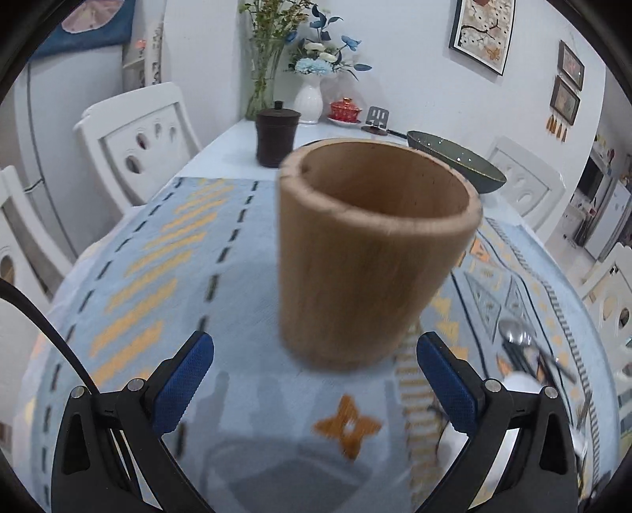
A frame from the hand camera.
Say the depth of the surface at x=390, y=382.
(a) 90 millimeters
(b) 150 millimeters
b

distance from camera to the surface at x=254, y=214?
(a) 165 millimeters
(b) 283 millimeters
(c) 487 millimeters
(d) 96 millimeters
b

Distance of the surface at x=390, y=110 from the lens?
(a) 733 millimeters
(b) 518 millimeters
a

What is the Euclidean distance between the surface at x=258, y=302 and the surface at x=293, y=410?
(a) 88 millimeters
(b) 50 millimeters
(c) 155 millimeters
a

